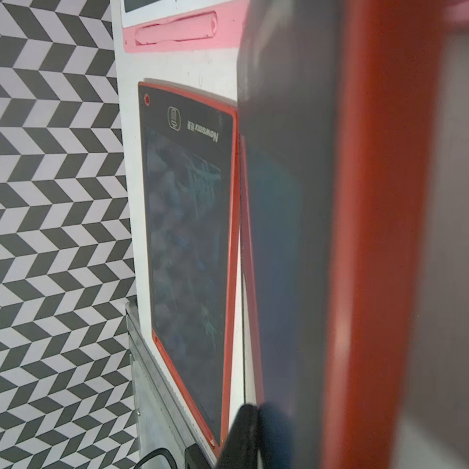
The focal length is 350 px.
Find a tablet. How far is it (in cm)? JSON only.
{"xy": [186, 123], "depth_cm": 19.4}
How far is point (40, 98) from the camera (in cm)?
33.1
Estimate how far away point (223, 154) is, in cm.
16.7
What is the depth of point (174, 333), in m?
0.26
